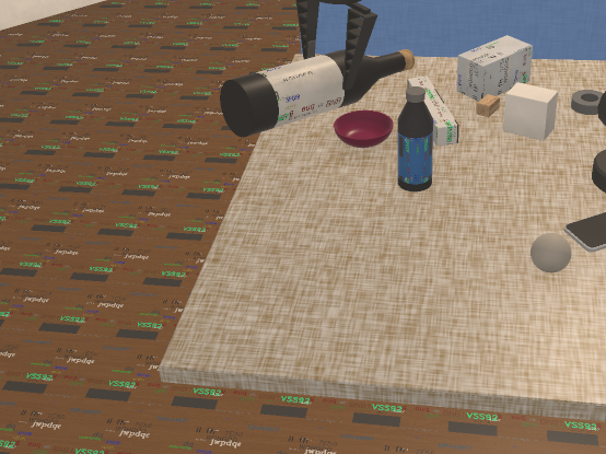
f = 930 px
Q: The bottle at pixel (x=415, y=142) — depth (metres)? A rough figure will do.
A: 1.5
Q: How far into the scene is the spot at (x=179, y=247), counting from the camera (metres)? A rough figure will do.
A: 2.7
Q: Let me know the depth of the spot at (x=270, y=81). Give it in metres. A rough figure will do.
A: 1.2
